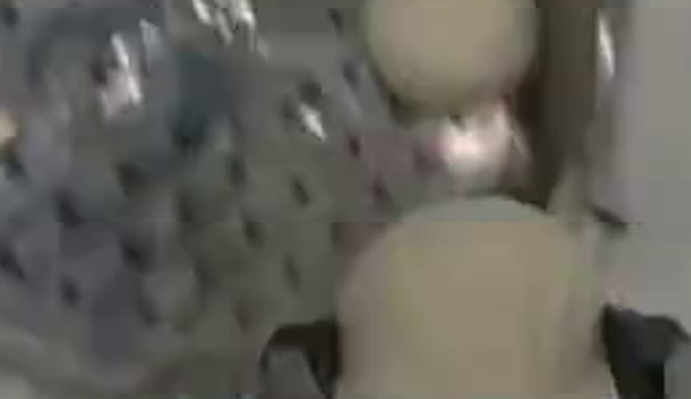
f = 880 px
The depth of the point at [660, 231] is 53.8cm.
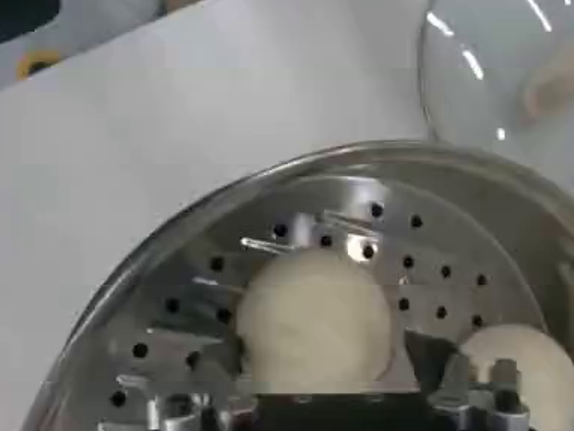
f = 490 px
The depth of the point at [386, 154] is 22.0cm.
